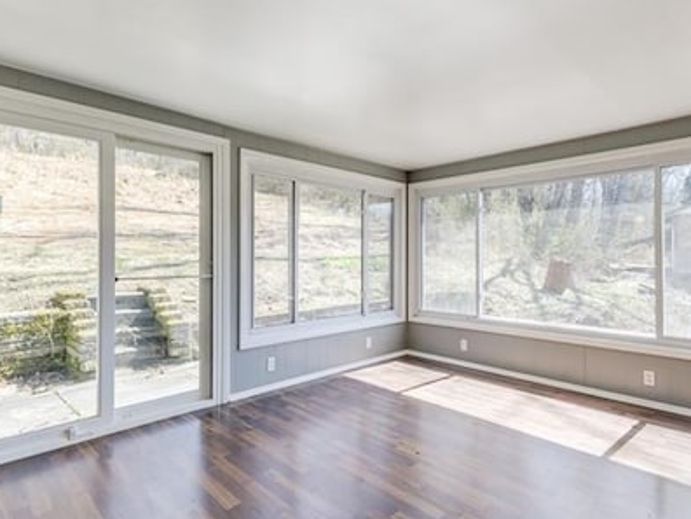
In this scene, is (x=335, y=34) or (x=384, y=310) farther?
(x=384, y=310)

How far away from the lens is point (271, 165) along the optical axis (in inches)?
169

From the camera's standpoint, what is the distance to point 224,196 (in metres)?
3.89

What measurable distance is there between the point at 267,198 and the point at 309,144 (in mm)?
742

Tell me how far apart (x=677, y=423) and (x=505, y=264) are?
210cm

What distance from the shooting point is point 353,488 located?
97.4 inches

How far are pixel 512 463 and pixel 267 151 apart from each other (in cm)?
329

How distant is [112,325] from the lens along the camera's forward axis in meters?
3.29

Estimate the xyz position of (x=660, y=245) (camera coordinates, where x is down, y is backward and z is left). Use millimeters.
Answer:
(-123, -3616, -2693)

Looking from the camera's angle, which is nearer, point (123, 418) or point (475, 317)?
point (123, 418)

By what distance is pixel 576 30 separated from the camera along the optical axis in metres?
2.15

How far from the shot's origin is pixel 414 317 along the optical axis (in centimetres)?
568

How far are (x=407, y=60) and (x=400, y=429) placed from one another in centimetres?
255

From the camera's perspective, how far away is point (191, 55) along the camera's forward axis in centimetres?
258

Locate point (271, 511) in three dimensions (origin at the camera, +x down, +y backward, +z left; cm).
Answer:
(127, -227, 37)

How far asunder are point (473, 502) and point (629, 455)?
4.15 feet

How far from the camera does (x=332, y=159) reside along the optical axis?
4.85 metres

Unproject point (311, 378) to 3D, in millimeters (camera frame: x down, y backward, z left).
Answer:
(1224, -4597, 339)

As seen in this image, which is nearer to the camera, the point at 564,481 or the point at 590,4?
the point at 590,4

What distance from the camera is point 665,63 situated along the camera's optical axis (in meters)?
2.51

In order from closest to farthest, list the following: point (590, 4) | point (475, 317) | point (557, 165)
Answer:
point (590, 4), point (557, 165), point (475, 317)

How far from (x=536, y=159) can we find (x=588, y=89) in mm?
1513

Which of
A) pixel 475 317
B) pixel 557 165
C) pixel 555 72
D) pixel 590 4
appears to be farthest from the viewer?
pixel 475 317
